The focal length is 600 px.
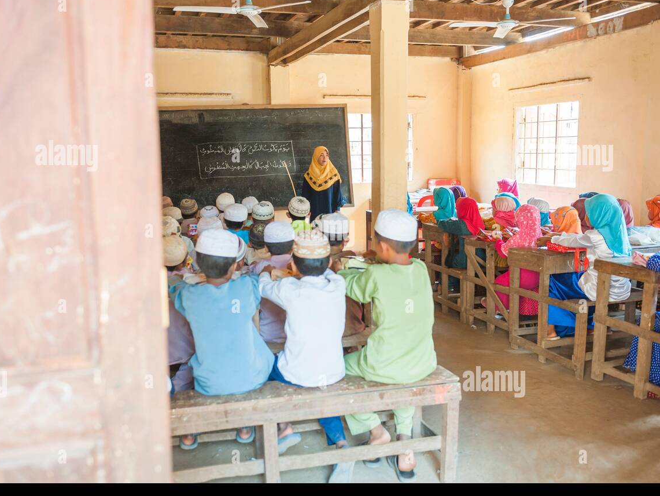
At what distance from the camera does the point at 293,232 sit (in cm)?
342

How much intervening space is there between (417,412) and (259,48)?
6.93 metres

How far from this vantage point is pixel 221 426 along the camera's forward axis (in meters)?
2.26

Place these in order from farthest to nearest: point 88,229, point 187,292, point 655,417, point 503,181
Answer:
point 503,181 → point 655,417 → point 187,292 → point 88,229

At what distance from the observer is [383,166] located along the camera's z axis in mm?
4073

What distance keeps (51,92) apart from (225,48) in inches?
310

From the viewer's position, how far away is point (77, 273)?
1.09 metres

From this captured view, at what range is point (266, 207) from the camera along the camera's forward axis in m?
4.40

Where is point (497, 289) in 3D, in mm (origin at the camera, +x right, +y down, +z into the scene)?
(1280, 317, 4642)

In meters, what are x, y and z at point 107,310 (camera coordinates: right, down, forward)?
(-0.41, 0.11, 1.10)

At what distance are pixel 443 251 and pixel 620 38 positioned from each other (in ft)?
12.0

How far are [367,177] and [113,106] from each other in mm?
8781

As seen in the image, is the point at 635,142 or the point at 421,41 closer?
the point at 635,142

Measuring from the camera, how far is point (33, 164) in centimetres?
105

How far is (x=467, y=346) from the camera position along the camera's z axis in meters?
4.48

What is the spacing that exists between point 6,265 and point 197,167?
20.2 ft

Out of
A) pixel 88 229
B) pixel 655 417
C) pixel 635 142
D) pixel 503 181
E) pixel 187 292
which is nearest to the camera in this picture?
pixel 88 229

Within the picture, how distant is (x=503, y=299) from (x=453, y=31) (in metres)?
4.88

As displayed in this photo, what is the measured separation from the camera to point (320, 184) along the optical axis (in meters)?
6.27

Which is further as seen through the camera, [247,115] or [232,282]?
[247,115]

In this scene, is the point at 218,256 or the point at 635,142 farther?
the point at 635,142

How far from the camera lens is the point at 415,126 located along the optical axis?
385 inches

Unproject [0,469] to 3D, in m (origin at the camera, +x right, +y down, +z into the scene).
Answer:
(-0.60, 0.40, 1.09)
